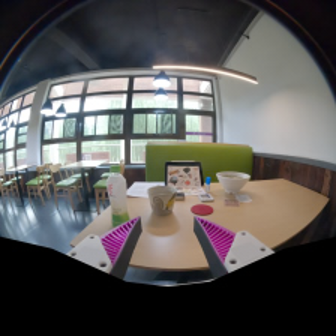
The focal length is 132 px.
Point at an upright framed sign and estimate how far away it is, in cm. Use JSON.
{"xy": [183, 174], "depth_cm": 86.6}
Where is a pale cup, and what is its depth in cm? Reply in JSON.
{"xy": [161, 201], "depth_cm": 43.7}
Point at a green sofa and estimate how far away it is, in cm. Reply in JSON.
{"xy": [197, 155], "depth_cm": 144.0}
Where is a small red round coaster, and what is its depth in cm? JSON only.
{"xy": [203, 209], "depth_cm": 49.3}
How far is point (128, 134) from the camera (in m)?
3.187
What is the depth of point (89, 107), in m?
2.760
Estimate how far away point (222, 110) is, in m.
2.922
